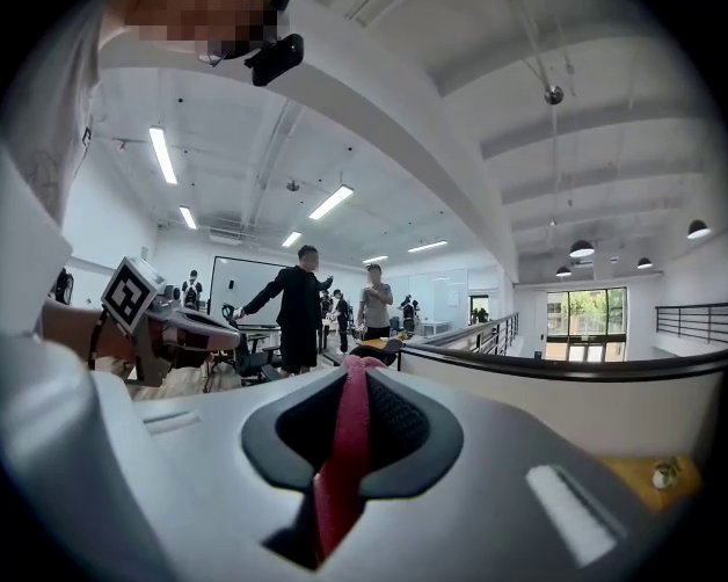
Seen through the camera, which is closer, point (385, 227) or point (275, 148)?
point (275, 148)

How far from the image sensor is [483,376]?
51.2 centimetres

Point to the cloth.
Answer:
(344,448)

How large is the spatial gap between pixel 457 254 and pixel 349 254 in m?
3.776

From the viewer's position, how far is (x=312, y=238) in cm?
568.2

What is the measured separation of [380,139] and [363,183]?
300.2cm

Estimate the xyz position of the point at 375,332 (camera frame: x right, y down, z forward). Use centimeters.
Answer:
(15.8, 59.1, 247.6)

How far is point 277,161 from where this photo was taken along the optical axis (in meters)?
2.457

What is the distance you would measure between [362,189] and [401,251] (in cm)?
293.9

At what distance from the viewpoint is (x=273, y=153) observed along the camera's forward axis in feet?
7.394

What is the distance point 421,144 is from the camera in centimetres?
87.7

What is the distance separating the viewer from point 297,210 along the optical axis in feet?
14.516

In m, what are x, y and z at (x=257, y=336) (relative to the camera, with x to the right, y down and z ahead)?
(-1.568, 0.690, 2.329)

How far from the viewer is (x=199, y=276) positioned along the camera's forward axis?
3997mm

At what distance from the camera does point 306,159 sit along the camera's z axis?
2.686m

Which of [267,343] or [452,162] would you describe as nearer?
[452,162]

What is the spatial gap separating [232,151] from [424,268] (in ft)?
19.094

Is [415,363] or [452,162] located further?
[452,162]
